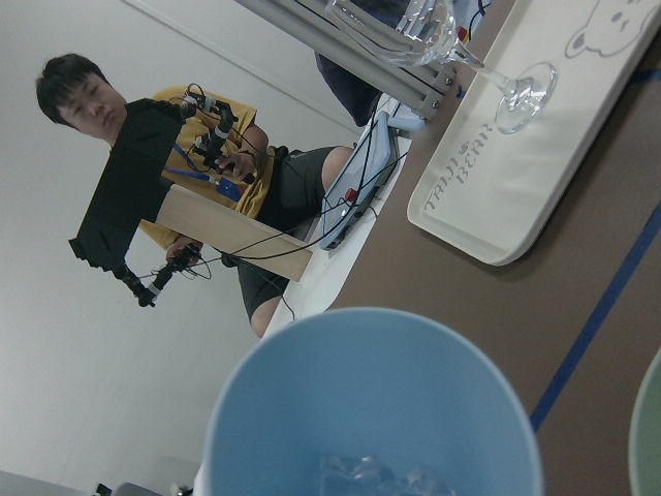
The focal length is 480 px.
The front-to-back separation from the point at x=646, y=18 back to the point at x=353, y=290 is 29 cm.
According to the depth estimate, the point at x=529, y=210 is 37 cm from the camera.
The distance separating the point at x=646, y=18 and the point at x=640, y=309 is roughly 22 cm.
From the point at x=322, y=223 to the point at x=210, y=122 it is 58 cm.
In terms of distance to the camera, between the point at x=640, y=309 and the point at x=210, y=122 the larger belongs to the point at x=210, y=122.
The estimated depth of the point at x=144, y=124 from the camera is 113 cm.
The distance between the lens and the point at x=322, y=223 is 117 cm.
